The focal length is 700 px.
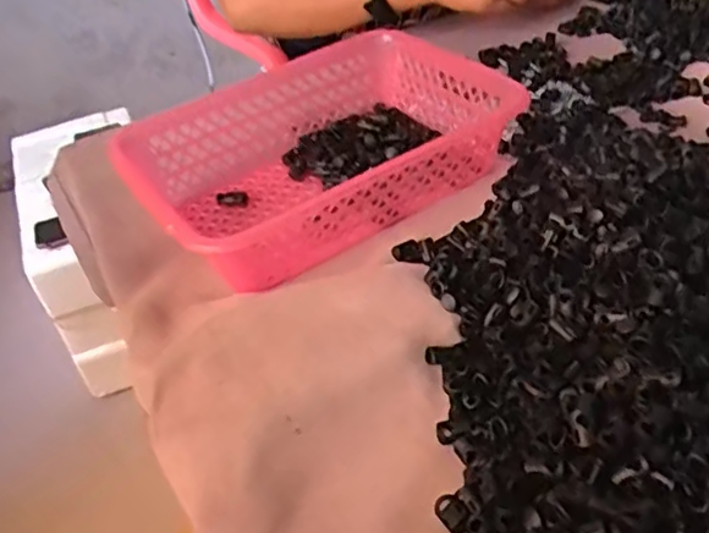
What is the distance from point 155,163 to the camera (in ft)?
1.937

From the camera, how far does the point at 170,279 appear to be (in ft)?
1.723

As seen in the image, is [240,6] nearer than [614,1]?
Yes

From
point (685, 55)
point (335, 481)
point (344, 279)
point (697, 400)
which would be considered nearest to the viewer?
point (697, 400)

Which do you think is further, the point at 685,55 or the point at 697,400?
the point at 685,55

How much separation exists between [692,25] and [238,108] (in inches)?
19.64

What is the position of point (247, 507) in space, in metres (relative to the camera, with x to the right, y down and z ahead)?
(-0.059, 0.134, 0.387)

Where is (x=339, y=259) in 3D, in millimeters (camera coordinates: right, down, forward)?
(-12, -5, 551)

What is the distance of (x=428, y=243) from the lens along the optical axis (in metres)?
0.518

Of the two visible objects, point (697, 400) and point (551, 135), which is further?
point (551, 135)

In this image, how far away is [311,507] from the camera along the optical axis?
0.383 meters

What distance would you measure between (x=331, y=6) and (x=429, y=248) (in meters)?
0.431

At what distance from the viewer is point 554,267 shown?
454 mm

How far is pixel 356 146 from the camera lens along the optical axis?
63.7 cm

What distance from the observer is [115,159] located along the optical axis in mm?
587

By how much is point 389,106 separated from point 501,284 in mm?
298

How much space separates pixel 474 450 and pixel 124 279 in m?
0.376

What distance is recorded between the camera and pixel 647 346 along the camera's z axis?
38.0 centimetres

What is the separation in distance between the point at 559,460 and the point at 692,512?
0.222ft

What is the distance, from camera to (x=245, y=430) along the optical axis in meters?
0.415

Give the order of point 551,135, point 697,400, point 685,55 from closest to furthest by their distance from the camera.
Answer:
1. point 697,400
2. point 551,135
3. point 685,55

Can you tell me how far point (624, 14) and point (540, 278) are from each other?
50.9 centimetres

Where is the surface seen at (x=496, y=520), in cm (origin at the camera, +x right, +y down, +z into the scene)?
(7.1, 12.6, 34.7)
